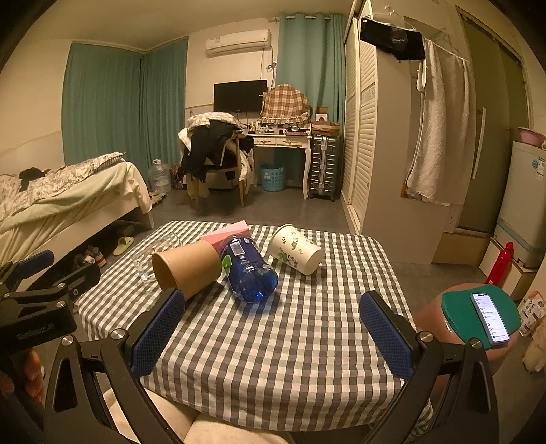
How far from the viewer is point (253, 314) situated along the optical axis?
281 mm

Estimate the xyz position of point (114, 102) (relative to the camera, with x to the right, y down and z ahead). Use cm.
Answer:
(-233.7, -186.6, 200.9)

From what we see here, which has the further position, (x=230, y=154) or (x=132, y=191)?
(x=230, y=154)

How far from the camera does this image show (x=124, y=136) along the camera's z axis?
2437mm

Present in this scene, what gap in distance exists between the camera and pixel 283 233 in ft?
1.21

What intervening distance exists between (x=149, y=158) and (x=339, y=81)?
3.13m

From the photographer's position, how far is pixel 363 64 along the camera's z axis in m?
1.20

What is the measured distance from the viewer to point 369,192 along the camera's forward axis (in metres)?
1.07

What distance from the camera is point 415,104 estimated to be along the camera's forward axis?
79.6cm

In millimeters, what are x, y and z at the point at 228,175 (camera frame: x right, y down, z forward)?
(-511, -617, 2310)

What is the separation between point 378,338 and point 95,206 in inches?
58.72

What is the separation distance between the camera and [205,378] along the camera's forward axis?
187 millimetres

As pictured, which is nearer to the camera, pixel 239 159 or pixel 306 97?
pixel 239 159

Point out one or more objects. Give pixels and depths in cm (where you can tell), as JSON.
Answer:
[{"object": "phone", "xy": [490, 318]}, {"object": "blue bottle", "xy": [246, 271], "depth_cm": 27.3}]

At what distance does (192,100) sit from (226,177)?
1398 millimetres

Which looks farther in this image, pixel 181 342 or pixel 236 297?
pixel 236 297

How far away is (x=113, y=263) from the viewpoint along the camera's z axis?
1120mm

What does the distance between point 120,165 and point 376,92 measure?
163.6cm
